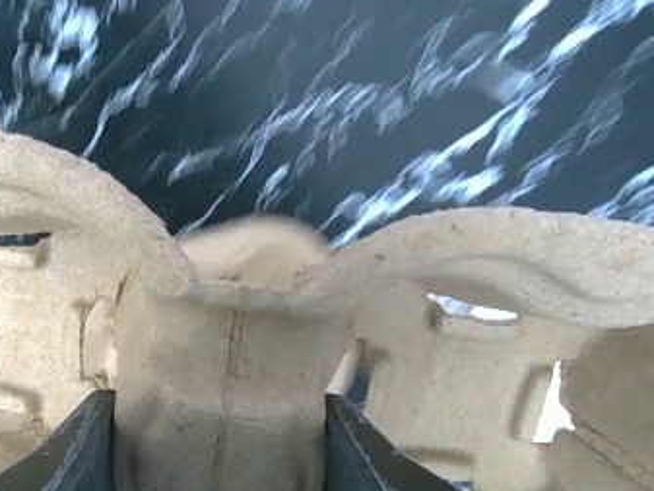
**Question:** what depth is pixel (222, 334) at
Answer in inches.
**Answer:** 4.8 inches.

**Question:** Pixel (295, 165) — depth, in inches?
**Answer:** 17.7 inches.

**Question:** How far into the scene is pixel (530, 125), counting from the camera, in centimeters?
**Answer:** 50.5 centimeters.

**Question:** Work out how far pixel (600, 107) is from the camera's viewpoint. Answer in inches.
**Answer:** 20.6 inches.

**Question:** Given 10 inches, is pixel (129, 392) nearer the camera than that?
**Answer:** Yes.

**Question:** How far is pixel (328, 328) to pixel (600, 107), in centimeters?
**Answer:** 44.5 centimeters.

